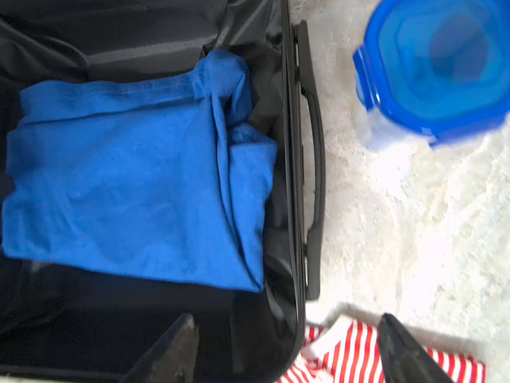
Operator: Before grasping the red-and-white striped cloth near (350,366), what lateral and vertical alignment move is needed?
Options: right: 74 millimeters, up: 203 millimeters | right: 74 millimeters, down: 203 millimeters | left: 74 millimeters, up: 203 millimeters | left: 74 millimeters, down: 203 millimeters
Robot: right: 74 millimeters, down: 203 millimeters
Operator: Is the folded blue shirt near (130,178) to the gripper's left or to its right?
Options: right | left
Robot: left
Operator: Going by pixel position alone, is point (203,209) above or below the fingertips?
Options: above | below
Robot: above
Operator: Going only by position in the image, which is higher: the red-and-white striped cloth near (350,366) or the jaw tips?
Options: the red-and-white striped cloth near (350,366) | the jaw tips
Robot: the jaw tips
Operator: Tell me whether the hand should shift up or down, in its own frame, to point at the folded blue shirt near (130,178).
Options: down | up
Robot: down
